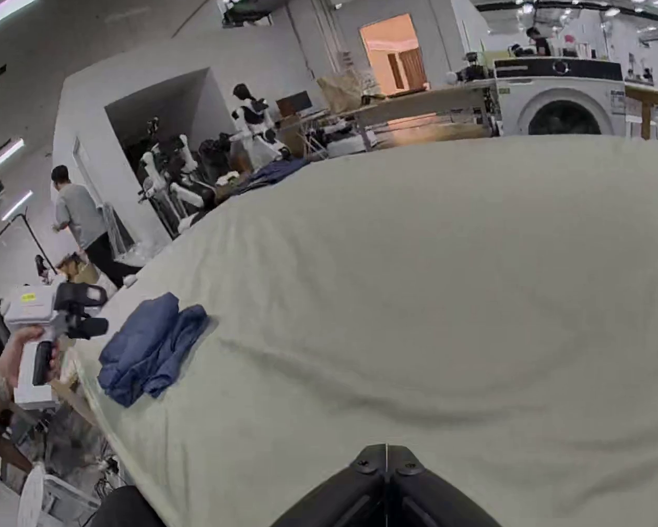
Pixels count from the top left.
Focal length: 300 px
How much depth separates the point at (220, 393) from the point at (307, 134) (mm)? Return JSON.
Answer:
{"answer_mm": 4201}
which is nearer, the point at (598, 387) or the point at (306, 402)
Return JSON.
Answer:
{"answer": "point at (598, 387)"}
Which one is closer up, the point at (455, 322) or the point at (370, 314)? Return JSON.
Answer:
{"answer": "point at (455, 322)"}
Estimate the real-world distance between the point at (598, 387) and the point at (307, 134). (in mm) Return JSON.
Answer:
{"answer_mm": 4884}
